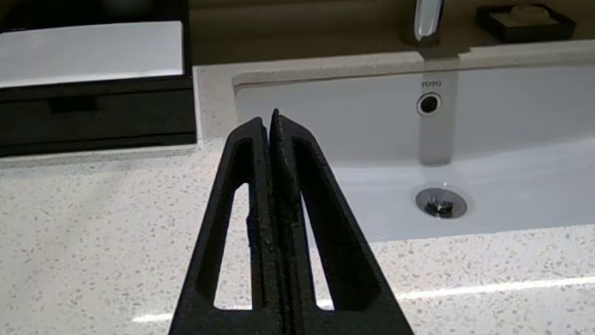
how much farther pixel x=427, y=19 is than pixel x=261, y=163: 58 cm
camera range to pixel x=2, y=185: 44 cm
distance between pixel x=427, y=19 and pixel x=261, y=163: 62 cm
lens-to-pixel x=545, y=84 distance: 72 cm
